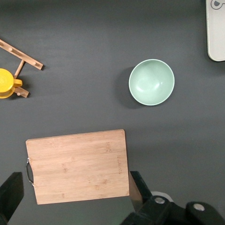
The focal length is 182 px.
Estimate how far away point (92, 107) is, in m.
0.600
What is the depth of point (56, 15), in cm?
55.6
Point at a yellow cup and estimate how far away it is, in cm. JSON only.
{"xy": [2, 83], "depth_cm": 48.6}
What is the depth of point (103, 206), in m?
0.656
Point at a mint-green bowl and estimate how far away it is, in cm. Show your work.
Location: (151, 82)
Edge pixels: (128, 82), (174, 82)
Size in the image = 174 - 128 = 46 px
Physical size: about 13.5 cm
Depth = focal length * physical size / size in the image = 182 * 13.5 / 46 = 53.4 cm
